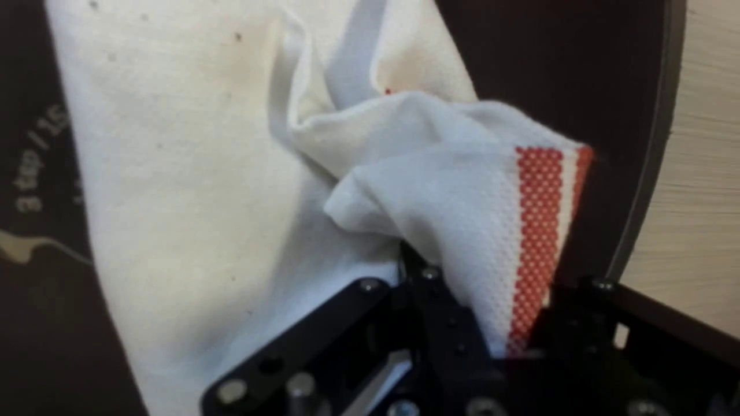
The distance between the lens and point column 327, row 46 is 0.141 meters.
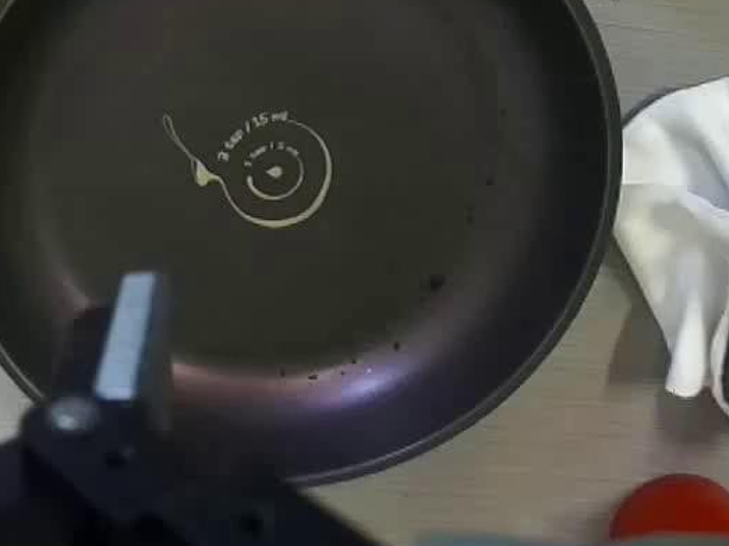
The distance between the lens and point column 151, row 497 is 0.099 meters.
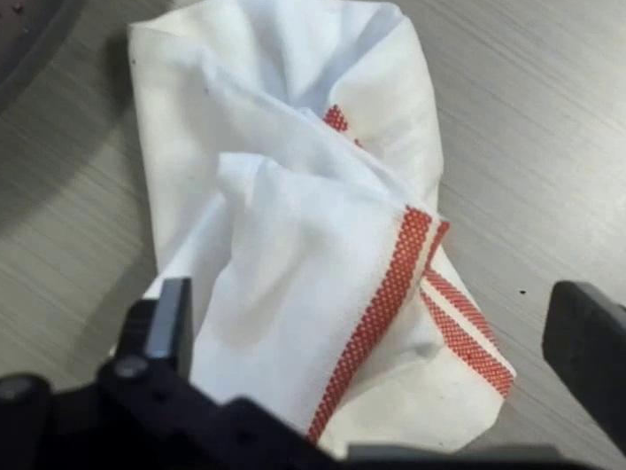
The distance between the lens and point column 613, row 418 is 0.142 meters.
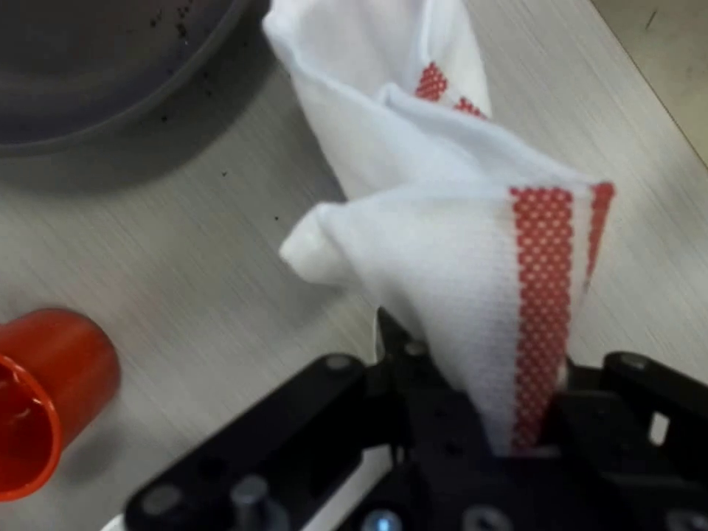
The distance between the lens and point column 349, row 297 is 0.327 meters.
